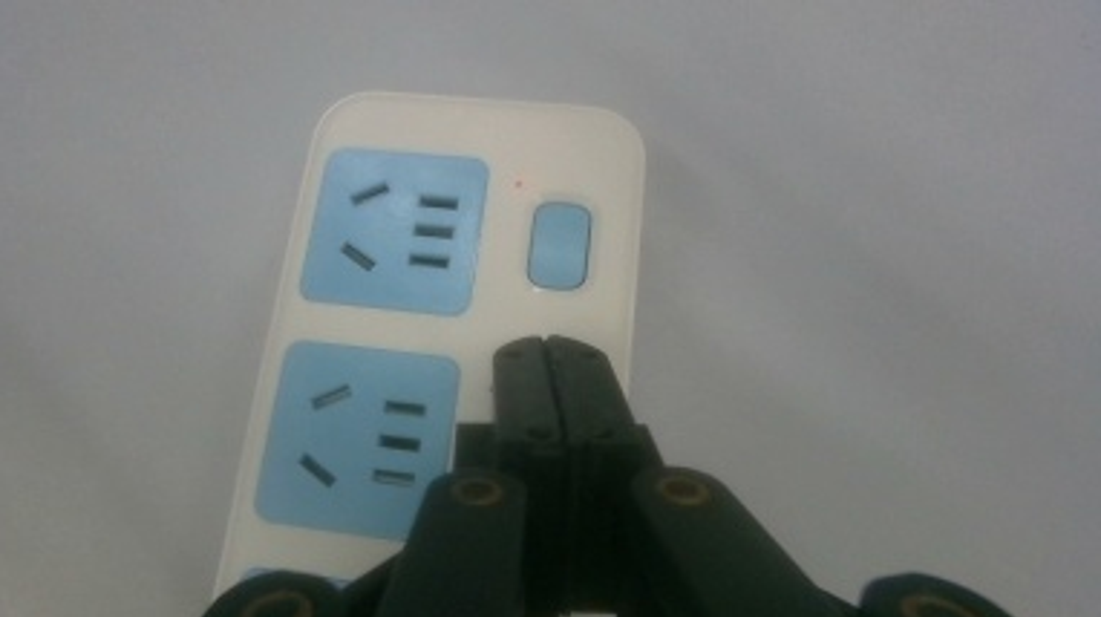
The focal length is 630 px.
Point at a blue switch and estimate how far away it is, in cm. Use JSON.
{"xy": [557, 246], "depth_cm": 12.3}
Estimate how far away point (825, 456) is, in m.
0.139
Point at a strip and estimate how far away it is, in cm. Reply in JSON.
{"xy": [384, 289], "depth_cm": 12.3}
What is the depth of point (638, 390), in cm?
14.5
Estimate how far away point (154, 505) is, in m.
0.146
